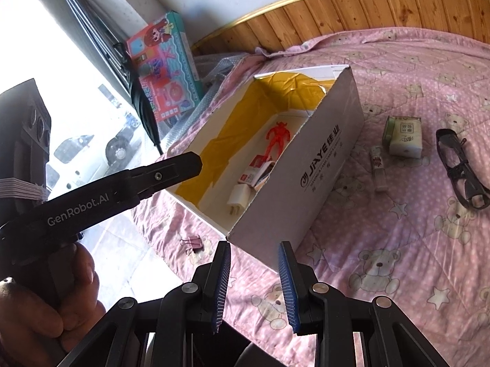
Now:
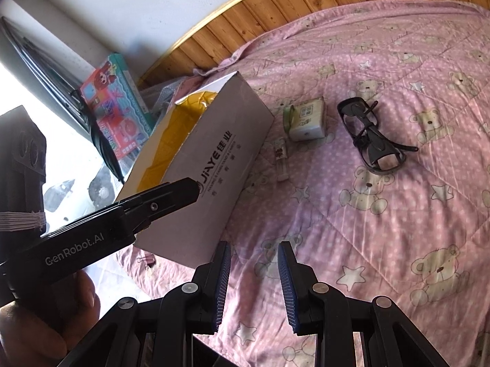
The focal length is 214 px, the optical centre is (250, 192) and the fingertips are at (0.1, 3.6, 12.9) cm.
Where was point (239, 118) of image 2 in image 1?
[346, 115]
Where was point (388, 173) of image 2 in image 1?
[475, 209]
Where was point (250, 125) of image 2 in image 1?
[351, 124]
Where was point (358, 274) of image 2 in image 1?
[445, 295]
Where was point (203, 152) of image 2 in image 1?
[316, 141]
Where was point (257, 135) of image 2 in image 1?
[353, 137]
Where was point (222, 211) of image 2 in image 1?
[315, 210]
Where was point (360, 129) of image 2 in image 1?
[456, 162]
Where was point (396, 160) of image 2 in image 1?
[483, 200]
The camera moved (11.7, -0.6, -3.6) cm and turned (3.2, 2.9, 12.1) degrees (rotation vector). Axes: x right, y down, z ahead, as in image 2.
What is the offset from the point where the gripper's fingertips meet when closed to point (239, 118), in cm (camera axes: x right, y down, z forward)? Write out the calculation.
In image 1: (346, 115)
Lens distortion: too large to triangulate
Estimated depth ≈ 32.1 cm
Right of the camera ≈ -1.7 cm
Down from the camera ≈ -11.6 cm
Offset = (right, down, depth) - fingertips = (-1.7, -11.6, 32.1) - (0.1, 3.6, 12.9) = (-1.8, -15.2, 19.2) cm
If I closed now, would that point be between the fingertips? no
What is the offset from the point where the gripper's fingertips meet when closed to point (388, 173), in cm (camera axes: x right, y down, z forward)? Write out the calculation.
In image 1: (475, 209)
Lens distortion: too large to triangulate
Estimated depth ≈ 20.0 cm
Right of the camera ≈ 15.3 cm
Down from the camera ≈ -2.2 cm
Offset = (right, down, depth) - fingertips = (15.3, -2.2, 20.0) - (0.1, 3.6, 12.9) = (15.2, -5.8, 7.1) cm
If I closed now, would that point be between the fingertips? no
